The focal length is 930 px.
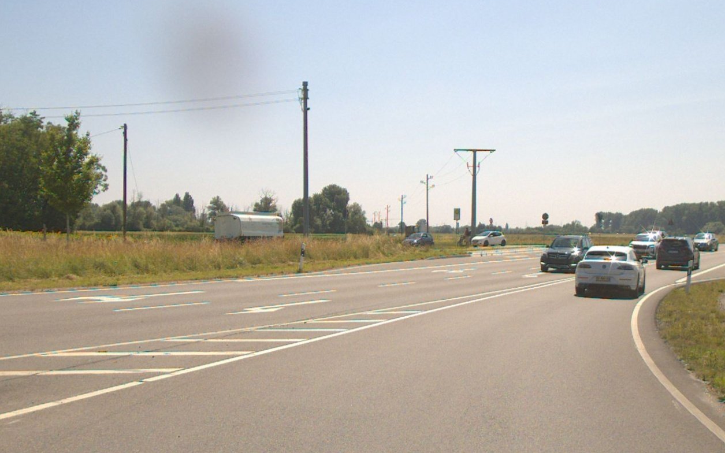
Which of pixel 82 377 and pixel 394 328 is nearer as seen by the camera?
pixel 82 377

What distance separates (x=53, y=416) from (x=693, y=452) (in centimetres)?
513

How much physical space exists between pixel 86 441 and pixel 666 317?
16.0 metres

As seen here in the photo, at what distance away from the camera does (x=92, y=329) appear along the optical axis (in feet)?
46.5

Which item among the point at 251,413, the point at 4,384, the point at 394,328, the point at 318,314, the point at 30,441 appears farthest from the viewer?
the point at 318,314

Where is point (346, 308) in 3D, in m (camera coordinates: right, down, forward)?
(-0.34, 1.66, 19.90)

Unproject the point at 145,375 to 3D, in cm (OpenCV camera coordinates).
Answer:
(-231, 151, 996)

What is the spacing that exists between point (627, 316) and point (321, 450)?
14726 mm

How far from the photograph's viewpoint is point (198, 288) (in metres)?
24.7

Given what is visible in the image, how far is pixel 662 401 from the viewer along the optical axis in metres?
9.64

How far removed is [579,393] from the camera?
32.4 feet

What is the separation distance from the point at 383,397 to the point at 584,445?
7.81 ft

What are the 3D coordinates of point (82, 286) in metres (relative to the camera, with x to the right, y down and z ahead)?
(-7.22, 1.48, 24.14)

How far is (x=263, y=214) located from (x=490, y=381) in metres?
58.0

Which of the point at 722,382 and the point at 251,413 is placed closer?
the point at 251,413

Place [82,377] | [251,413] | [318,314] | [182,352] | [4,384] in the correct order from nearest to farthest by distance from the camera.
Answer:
[251,413] < [4,384] < [82,377] < [182,352] < [318,314]

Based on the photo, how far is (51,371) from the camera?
9920mm

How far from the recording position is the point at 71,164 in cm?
3305

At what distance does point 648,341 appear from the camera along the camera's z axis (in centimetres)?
1535

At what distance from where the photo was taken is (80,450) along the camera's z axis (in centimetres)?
668

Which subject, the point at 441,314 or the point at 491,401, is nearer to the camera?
the point at 491,401

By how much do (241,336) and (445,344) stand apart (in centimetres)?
306

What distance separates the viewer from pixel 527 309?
2119 centimetres
